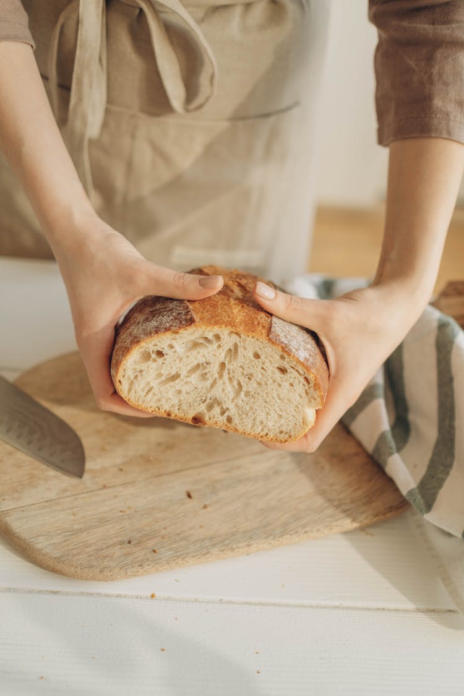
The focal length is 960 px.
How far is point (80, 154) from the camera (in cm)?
87.7
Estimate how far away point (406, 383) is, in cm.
87.5
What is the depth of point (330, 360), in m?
0.747
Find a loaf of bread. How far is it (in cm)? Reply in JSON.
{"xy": [219, 362], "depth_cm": 74.1}
